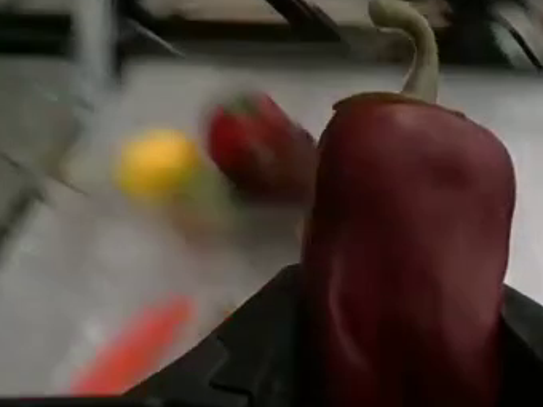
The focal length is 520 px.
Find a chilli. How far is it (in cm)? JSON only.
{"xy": [409, 280], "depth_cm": 7.8}
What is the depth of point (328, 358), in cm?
7.9
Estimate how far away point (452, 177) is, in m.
0.082
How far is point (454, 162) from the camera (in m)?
0.083
